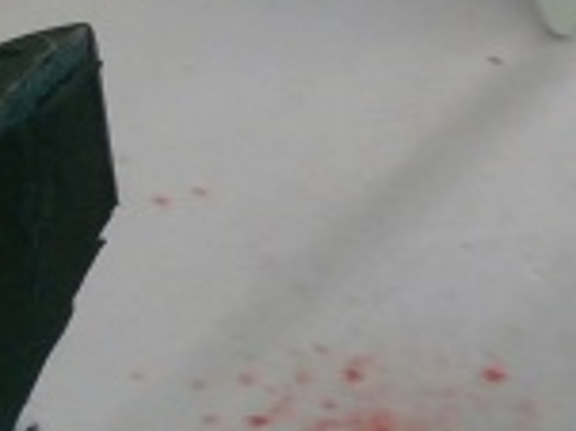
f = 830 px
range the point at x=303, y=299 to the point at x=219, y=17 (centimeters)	11.7
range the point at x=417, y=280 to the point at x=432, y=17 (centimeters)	9.3
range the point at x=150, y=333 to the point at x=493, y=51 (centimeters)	12.5
